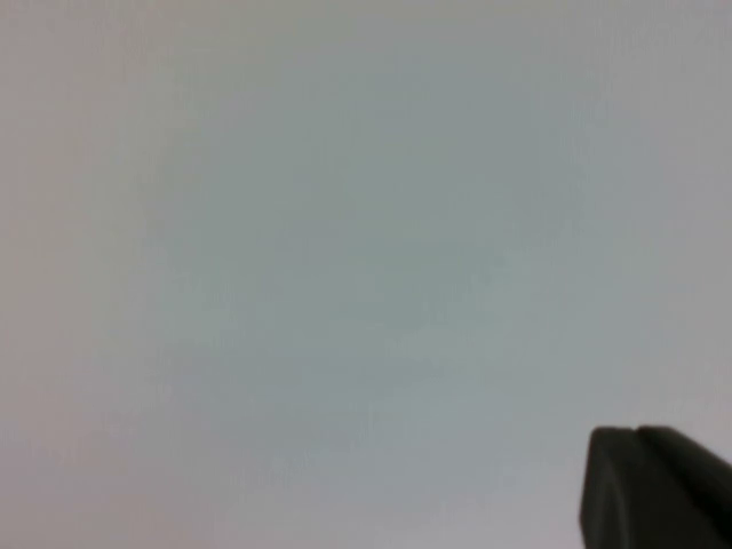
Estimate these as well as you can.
**Less than 0.2 m from the camera: is that where point <710, 502> is?**
Yes

**How far away does point <681, 477> sit from the point where this was shot (metres)?**
0.095

**the depth at point <642, 442> (metres)?**
0.107

